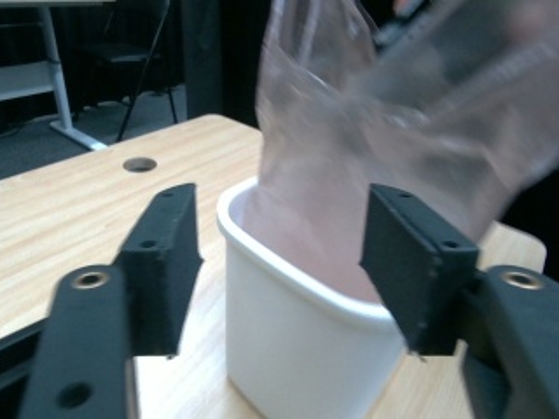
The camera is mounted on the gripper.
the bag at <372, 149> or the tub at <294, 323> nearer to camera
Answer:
bag
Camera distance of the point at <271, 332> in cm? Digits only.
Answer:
21.5
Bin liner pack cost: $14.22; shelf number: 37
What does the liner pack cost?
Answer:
It costs $14.22
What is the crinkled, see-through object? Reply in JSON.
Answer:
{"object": "plastic bag"}
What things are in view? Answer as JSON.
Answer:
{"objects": ["white bin", "translucent plastic bag", "wooden table", "gripper fingers", "chair", "white table leg"]}
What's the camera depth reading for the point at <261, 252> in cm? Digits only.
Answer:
18.7
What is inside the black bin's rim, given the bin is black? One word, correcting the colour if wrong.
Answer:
White
